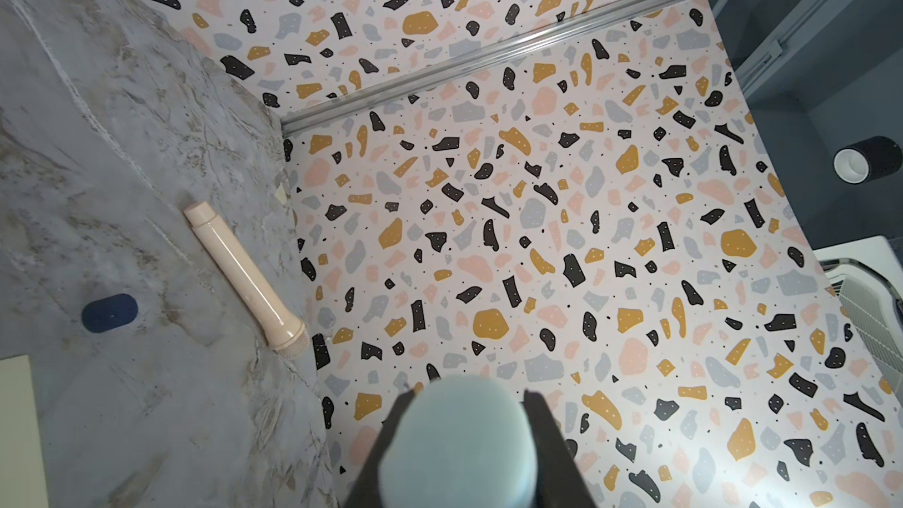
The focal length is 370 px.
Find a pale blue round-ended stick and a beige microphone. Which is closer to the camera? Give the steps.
Pale blue round-ended stick: pixel (436, 474), depth ≈ 5.8 cm
Beige microphone: pixel (285, 328), depth ≈ 50.7 cm
Comparison: 5.8 < 50.7
Answer: pale blue round-ended stick
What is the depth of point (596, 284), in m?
0.714
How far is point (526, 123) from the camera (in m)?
0.781
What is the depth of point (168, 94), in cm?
47.0
